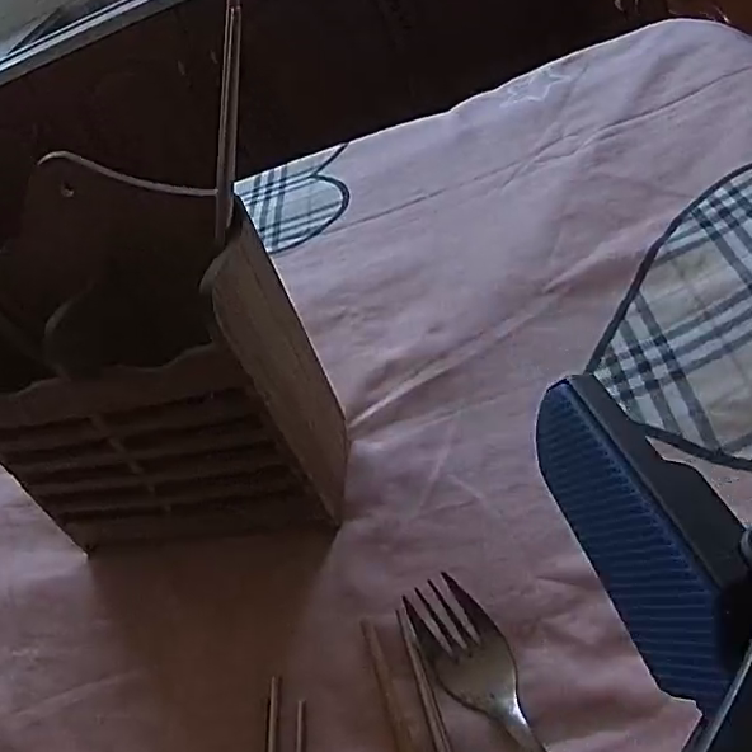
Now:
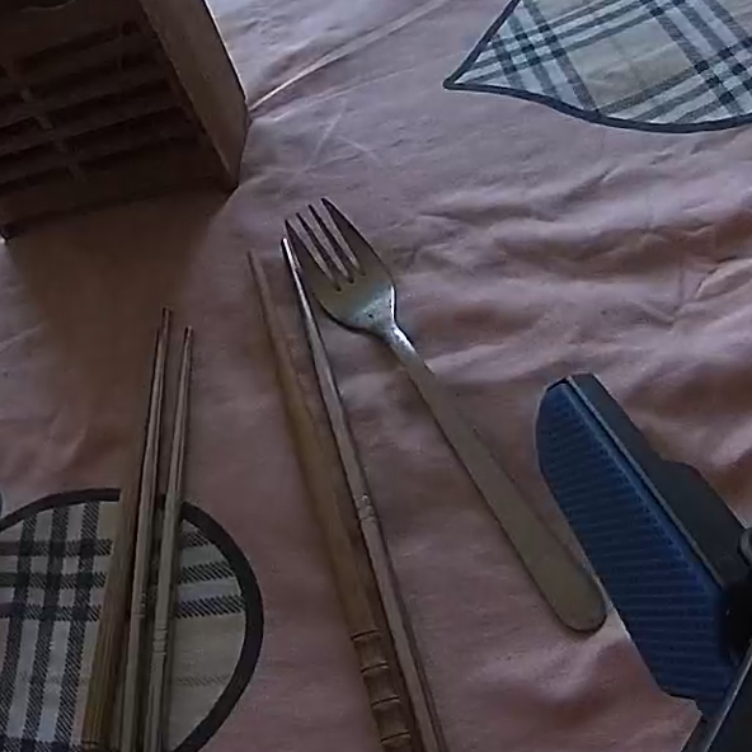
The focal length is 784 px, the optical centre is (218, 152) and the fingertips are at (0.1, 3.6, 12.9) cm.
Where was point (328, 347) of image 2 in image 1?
[448, 726]
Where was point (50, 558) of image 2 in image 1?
out of view
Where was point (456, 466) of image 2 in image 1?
out of view
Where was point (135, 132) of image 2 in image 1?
[234, 484]
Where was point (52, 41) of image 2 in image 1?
[146, 401]
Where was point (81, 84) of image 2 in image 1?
[177, 439]
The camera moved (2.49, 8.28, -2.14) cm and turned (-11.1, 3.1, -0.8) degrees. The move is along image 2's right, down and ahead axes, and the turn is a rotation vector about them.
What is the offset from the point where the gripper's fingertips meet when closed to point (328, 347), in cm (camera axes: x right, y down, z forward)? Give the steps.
Match in image 1: (448, 726)
Lens distortion: too large to triangulate
Depth by eye ≈ 25.2 cm
Right of the camera ≈ 3.7 cm
Down from the camera ≈ 6.5 cm
Offset = (right, down, depth) - fingertips = (3.7, 6.5, 25.2) - (0.1, 3.6, 12.9) = (3.6, 2.9, 12.3) cm
Between the fingers? no
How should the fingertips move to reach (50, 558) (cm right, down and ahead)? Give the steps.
Match in image 1: out of view, so can't triangulate
Depth by eye ≈ 22.7 cm
Right of the camera ≈ -5.5 cm
Down from the camera ≈ 13.3 cm
Offset = (right, down, depth) - fingertips = (-5.5, 13.3, 22.7) - (0.1, 3.6, 12.9) = (-5.6, 9.7, 9.8) cm
Between the fingers? no
